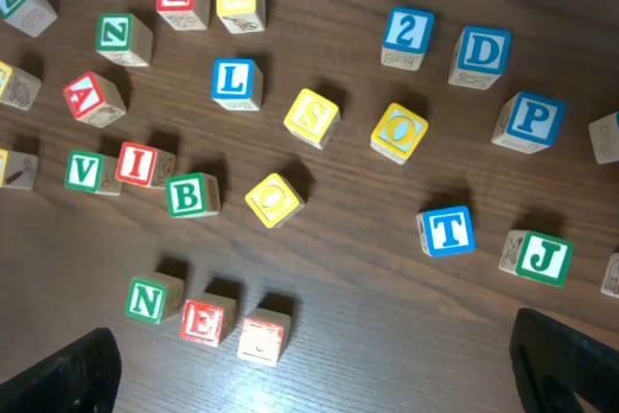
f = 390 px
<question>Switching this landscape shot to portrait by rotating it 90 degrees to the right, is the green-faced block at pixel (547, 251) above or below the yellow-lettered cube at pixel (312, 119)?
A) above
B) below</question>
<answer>B) below</answer>
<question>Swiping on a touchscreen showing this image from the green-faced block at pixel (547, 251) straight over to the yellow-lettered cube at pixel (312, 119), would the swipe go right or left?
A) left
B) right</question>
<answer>A) left</answer>
